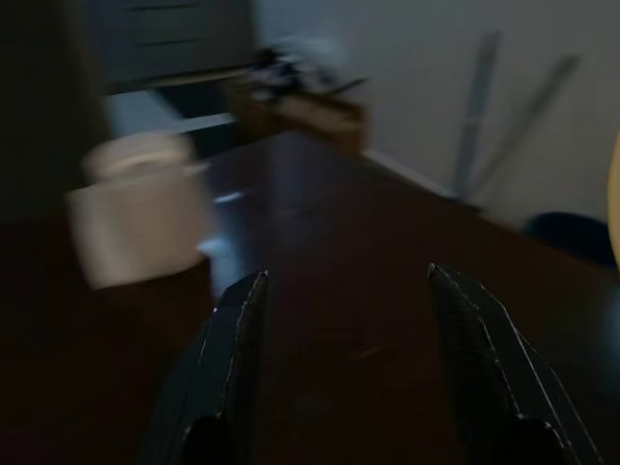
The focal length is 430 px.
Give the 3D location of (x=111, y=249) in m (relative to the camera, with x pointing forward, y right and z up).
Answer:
(0.368, -0.170, -0.014)

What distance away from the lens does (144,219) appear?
0.35 metres

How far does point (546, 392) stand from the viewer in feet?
0.23

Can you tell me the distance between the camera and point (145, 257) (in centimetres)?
36.9

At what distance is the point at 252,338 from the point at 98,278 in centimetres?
35.0

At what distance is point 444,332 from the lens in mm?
99

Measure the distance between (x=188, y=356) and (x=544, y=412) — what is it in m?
0.06

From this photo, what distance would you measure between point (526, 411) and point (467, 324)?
0.02 meters

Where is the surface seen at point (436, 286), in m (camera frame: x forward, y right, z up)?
(0.109, 0.032, -0.014)

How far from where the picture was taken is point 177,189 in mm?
360

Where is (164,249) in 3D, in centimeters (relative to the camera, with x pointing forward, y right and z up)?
(37.2, -12.6, -1.4)

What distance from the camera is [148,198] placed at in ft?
1.13

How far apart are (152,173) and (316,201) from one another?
0.21m

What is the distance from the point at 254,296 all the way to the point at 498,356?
0.160ft

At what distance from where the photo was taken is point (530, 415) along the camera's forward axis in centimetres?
6.6

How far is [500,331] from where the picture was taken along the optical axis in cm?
8.0

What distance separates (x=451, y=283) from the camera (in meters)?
0.10
